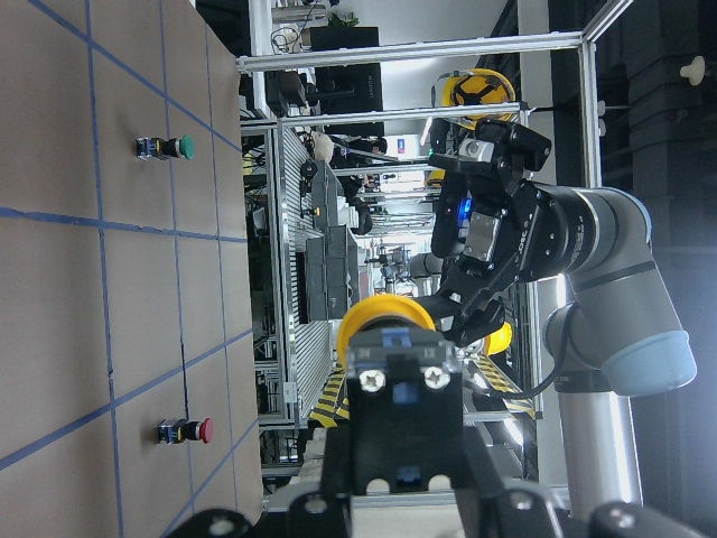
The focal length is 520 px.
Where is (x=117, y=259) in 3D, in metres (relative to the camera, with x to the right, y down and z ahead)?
(-0.339, -0.012, 0.709)

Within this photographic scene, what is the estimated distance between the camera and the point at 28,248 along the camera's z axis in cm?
53.5

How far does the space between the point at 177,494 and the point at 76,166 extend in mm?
538

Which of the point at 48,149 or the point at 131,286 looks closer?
the point at 48,149

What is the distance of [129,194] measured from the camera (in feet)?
2.48

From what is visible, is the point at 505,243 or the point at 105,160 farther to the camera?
the point at 105,160

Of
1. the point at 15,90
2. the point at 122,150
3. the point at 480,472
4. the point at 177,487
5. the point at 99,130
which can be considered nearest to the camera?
the point at 480,472

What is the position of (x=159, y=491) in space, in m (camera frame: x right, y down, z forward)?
(-0.312, 0.335, 0.785)

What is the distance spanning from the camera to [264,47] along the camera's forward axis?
1910 mm

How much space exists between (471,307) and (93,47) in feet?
2.04

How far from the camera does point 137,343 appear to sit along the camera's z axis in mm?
752

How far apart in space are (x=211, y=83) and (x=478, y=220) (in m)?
0.95

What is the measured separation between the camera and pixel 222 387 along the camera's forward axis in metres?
1.09

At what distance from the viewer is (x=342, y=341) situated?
203 millimetres

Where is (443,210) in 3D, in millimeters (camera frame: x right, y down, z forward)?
(68, -52, 472)

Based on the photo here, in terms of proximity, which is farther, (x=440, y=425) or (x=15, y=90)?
(x=15, y=90)

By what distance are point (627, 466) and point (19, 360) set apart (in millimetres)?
639

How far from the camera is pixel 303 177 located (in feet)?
7.40

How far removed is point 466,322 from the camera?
0.37 meters

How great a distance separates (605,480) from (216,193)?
90.2 cm

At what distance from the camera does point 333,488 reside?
0.12 m

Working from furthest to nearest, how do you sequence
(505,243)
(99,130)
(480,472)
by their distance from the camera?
(99,130) → (505,243) → (480,472)

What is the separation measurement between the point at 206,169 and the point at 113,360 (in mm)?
507
